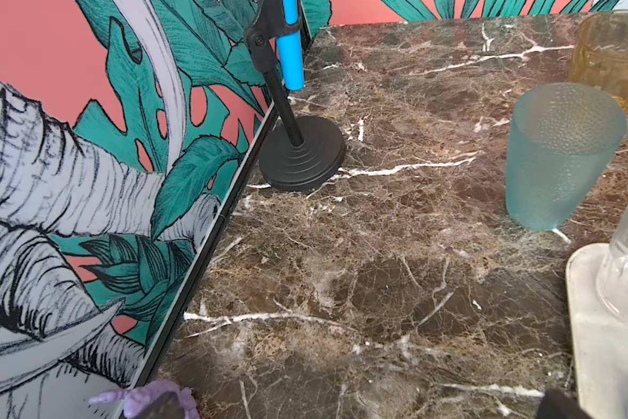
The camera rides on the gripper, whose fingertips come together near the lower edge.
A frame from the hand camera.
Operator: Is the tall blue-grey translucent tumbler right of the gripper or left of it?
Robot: right
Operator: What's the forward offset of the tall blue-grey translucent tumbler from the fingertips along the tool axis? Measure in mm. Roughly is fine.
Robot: 205 millimetres
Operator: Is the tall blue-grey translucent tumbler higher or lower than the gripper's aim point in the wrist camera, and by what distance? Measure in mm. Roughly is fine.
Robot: up by 13 millimetres
